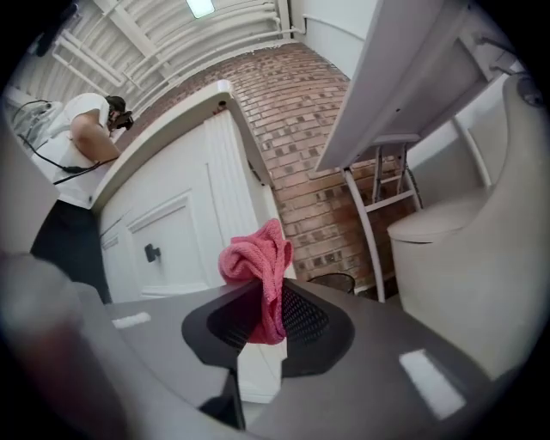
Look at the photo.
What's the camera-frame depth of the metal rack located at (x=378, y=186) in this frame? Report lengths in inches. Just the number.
18.1
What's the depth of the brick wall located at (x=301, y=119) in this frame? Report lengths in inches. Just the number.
26.4
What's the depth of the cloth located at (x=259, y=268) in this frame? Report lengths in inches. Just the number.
3.8
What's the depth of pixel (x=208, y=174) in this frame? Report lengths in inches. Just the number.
6.8
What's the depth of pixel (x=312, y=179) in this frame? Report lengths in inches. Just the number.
25.6
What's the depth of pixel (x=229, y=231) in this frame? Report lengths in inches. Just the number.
6.4
